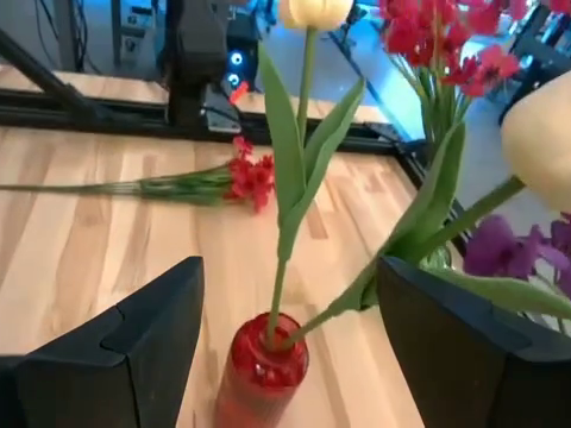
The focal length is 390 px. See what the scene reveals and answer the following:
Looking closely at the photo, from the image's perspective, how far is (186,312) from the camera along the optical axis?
0.083 metres

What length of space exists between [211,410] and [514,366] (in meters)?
0.302

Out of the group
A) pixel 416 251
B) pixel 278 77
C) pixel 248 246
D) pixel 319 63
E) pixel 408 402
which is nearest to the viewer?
pixel 416 251

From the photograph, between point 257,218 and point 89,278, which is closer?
point 89,278

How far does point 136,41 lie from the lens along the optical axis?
2518mm

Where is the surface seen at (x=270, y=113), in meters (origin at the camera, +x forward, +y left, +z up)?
(0.174, 0.007, 0.045)

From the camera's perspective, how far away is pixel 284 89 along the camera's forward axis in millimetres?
166

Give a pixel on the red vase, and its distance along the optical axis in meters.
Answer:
(265, 362), 0.232 meters

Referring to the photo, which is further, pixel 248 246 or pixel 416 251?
pixel 248 246

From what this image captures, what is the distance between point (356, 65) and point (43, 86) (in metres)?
3.203

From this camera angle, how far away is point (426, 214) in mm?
126

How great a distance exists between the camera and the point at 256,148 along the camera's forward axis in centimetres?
61.3

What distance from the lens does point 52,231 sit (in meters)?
0.404

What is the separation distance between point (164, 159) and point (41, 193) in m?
0.164

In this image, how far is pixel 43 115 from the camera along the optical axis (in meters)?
0.521

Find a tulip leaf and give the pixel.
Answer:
(479, 291)

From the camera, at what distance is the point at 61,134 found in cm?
52.6

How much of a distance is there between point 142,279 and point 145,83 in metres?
0.442

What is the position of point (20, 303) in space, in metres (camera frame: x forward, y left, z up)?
(0.337, 0.242, -0.082)
